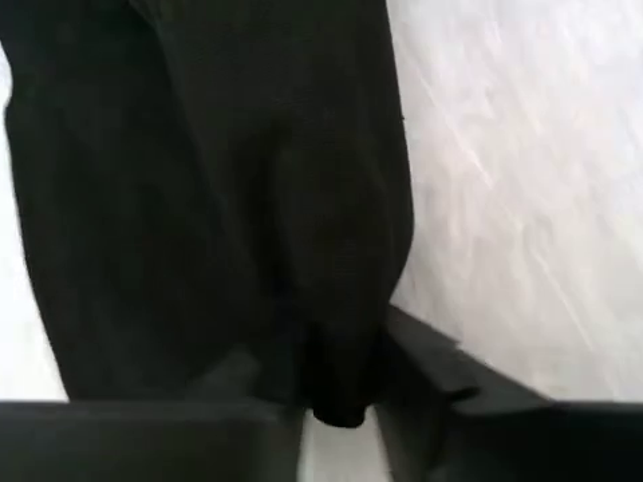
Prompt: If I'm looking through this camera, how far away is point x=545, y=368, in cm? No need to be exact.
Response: approx. 11 centimetres

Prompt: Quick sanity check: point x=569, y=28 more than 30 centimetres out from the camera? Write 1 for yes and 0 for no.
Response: 0

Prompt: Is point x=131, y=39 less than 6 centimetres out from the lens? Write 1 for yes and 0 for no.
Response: 0

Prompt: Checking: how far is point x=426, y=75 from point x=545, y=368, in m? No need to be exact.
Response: approx. 0.08 metres

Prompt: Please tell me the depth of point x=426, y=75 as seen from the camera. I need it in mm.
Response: approx. 124 millimetres

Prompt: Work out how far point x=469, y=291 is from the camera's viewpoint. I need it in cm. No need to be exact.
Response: approx. 11 centimetres

